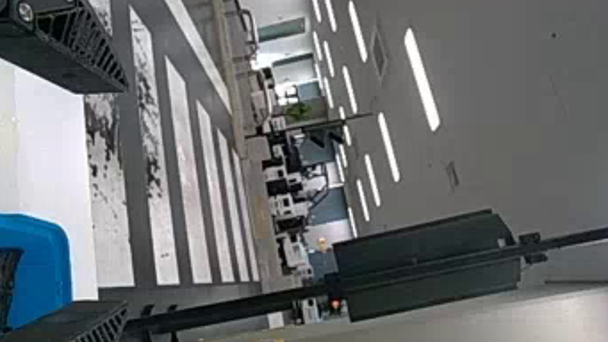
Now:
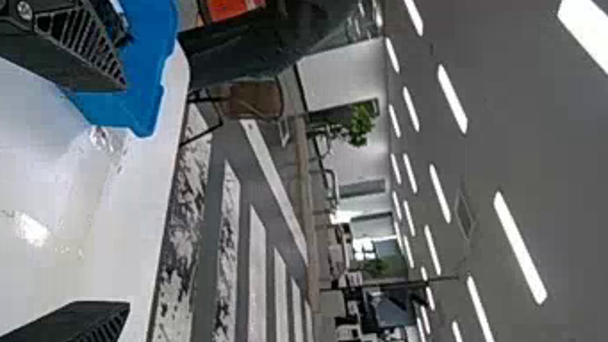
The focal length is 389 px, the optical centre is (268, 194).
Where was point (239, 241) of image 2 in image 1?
[159, 96]
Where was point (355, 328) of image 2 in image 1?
[281, 169]
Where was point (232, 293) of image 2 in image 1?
[159, 147]
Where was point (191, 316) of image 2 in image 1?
[122, 173]
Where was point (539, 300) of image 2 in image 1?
[433, 128]
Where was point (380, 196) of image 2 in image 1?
[301, 37]
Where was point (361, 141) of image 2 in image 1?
out of view
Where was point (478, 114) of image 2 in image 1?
out of view
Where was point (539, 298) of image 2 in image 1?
[433, 126]
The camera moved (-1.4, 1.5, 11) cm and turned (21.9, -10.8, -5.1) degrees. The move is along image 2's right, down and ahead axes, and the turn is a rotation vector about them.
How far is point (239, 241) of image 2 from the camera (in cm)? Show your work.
Same point in image 1: (159, 96)
Lens distortion: small
Corrected for the turn = (159, 96) rotated by (-21.9, 10.8, 5.1) degrees = (239, 242)
Disparity in y = 242 - 241 = 1 px, too small to triangulate
Depth: about 353.3 cm
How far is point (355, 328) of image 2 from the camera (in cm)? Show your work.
Same point in image 1: (281, 169)
Lens distortion: small
Corrected for the turn = (281, 169) rotated by (-21.9, 10.8, 5.1) degrees = (355, 329)
Disparity in y = 329 - 328 = 1 px, too small to triangulate
Depth: about 914.6 cm
